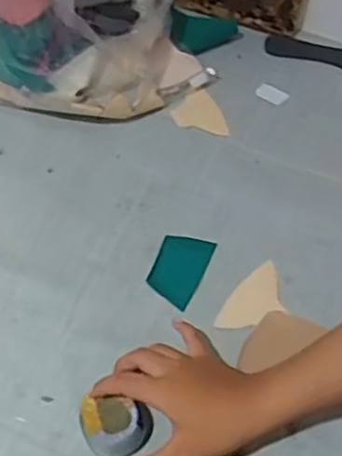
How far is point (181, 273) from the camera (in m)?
0.673
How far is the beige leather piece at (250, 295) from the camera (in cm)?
65.3
